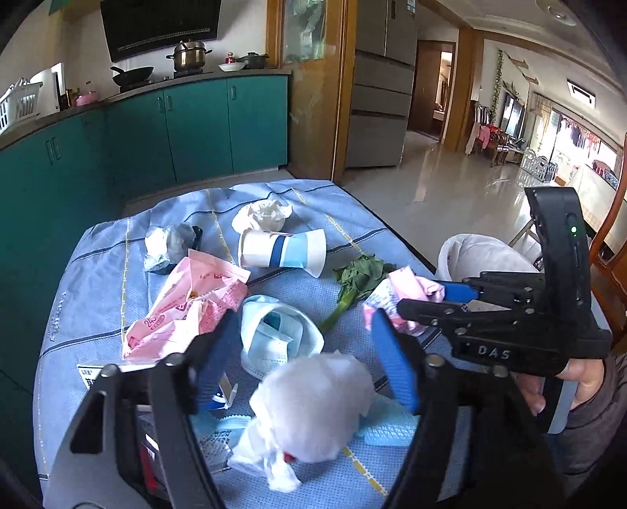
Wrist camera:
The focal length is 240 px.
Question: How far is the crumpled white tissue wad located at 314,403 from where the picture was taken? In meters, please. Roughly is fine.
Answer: Around 0.10 meters.

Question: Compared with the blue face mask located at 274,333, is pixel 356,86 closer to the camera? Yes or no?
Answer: No.

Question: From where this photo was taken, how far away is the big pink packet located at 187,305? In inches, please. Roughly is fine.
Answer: Around 8 inches.

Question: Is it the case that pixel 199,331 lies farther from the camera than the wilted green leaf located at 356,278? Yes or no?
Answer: No.

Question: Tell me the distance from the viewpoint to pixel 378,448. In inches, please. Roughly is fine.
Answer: Around 5 inches.

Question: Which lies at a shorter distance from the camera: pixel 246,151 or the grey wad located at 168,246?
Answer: The grey wad located at 168,246.

